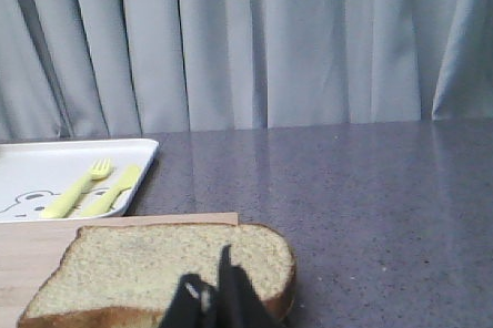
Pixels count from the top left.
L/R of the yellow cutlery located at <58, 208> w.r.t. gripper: Left
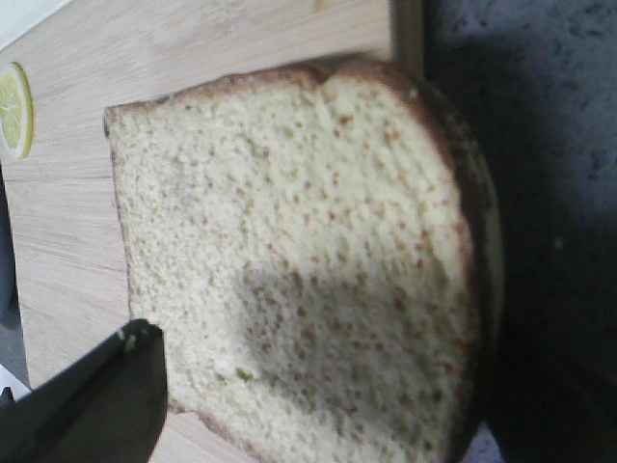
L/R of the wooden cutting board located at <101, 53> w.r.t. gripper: Left
